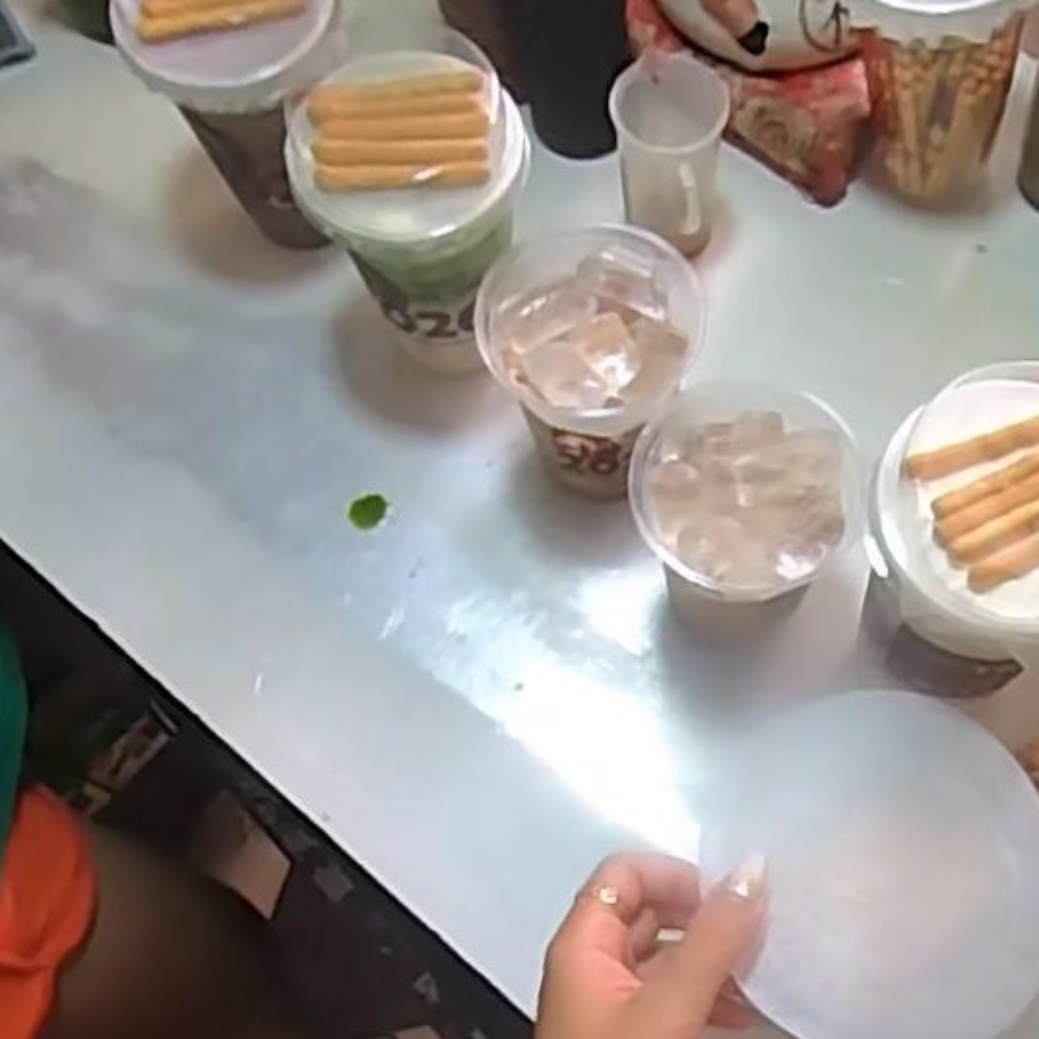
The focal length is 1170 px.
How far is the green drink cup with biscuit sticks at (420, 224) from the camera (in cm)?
52.6
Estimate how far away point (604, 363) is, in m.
0.477
